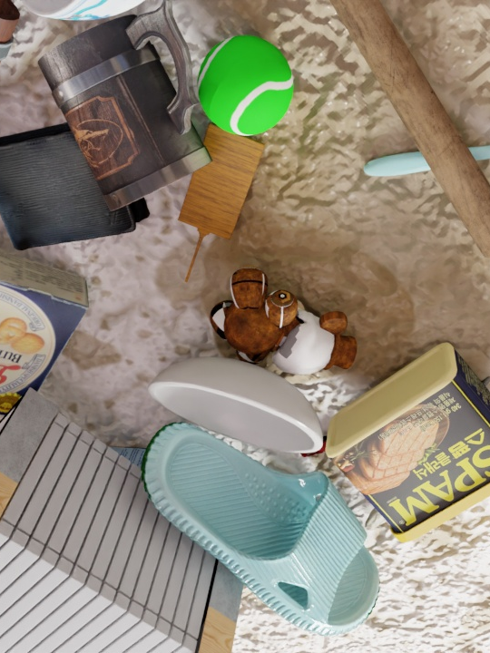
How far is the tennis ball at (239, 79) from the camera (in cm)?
56.5
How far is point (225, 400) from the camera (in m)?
0.665
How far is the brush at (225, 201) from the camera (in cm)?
63.8
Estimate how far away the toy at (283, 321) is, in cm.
66.8
